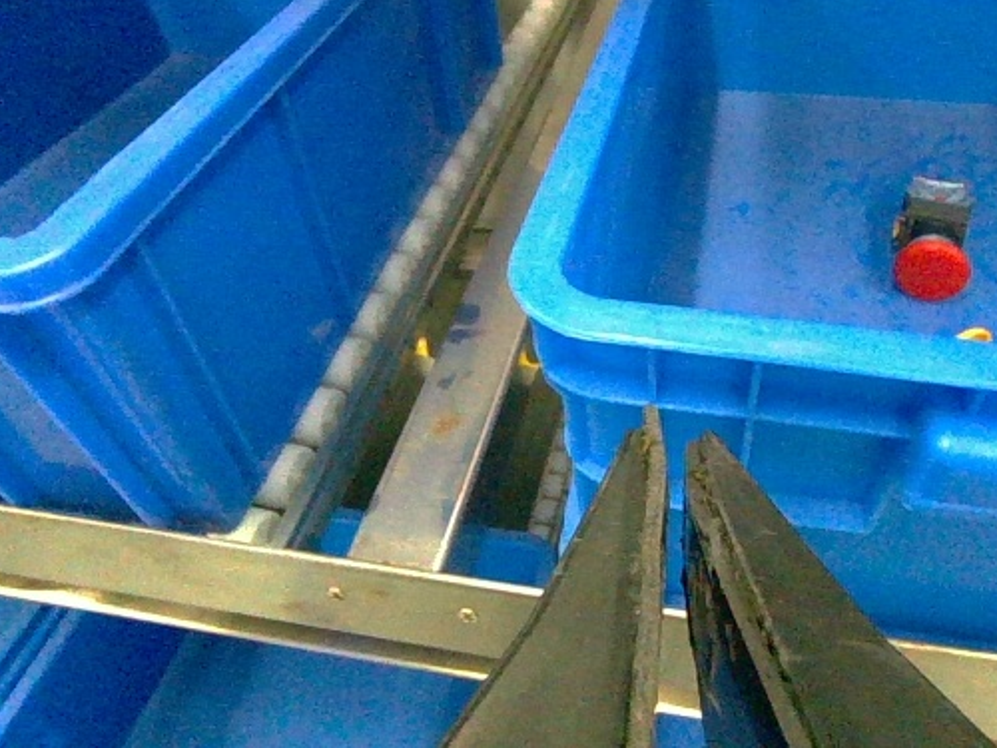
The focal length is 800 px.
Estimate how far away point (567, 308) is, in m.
0.19
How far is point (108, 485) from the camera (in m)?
0.33
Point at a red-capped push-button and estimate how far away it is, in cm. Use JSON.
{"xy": [934, 244], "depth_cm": 43.3}
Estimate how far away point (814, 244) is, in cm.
48.6
